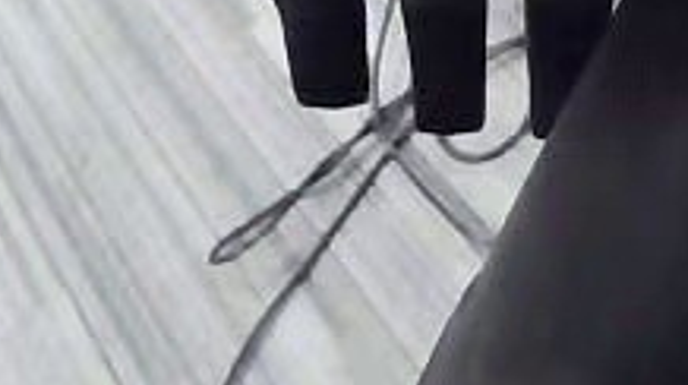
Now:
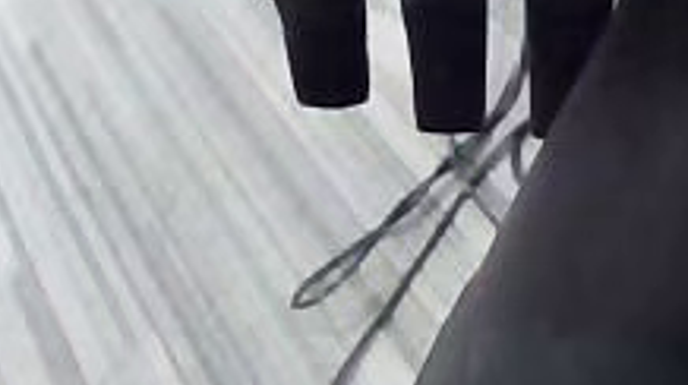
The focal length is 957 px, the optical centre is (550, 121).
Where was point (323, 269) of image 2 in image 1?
[241, 227]
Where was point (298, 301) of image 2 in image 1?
[214, 257]
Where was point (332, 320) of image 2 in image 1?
[250, 276]
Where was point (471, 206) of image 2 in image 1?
[394, 167]
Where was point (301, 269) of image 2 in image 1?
[218, 227]
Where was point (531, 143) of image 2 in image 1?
hidden
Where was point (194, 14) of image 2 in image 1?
out of view
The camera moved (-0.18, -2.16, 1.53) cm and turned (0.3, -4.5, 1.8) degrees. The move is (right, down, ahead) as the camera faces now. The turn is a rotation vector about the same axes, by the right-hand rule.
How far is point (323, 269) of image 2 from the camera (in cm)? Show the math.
In image 1: (241, 227)
Lens distortion: small
With the camera's turn undone = (241, 227) rotated by (-0.3, 4.5, -1.8) degrees = (325, 238)
Shift in y = 238 − 269 = -31 px
Pixels from centre = 238 − 121 = 117 px
Depth = (focal length × move down − pixels from centre × move ahead) / shift = (957 × (-2.16) − 117 × 1.53) / (-31) = (-2067.12 − 179.01) / (-31) = -2246.13 / (-31) = 72.5 cm
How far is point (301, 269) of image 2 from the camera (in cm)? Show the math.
In image 1: (218, 227)
Lens distortion: small
With the camera's turn undone = (218, 227) rotated by (-0.3, 4.5, -1.8) degrees = (303, 239)
Shift in y = 239 − 269 = -30 px
Pixels from centre = 239 − 121 = 118 px
Depth = (focal length × move down − pixels from centre × move ahead) / shift = (957 × (-2.16) − 118 × 1.53) / (-30) = (-2067.12 − 180.54) / (-30) = -2247.66 / (-30) = 74.9 cm
